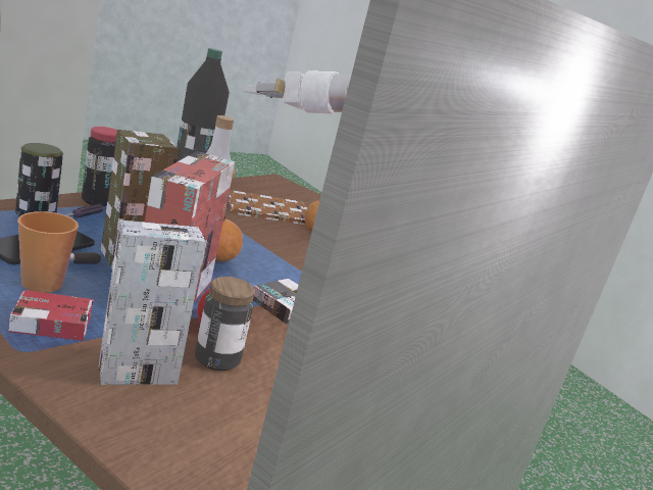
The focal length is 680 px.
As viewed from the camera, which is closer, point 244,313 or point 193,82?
point 244,313

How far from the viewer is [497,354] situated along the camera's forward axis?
0.90 meters

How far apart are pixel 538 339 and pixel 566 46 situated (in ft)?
1.80

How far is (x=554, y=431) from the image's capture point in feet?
8.54

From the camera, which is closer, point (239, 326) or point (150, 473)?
point (150, 473)

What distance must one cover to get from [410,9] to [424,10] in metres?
0.02

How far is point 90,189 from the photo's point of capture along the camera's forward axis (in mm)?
1267

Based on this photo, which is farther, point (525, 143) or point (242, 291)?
point (242, 291)

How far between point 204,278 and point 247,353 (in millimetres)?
173

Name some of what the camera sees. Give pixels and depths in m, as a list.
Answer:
- can [39, 179]: 1.122 m
- jar [98, 165]: 1.250 m
- screwdriver [87, 210]: 1.220 m
- box [150, 303]: 0.761 m

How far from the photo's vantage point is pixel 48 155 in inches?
43.87

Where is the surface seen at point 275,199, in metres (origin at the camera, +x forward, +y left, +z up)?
(1.555, 0.116, 0.104)

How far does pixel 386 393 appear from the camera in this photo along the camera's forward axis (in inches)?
24.77

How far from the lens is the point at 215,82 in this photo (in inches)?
54.50

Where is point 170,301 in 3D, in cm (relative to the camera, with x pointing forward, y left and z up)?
(76.9, 17.7, -6.4)

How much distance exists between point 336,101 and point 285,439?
2.597 feet

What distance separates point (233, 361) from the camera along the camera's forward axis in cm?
86.6

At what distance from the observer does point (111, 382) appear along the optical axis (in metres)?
0.79
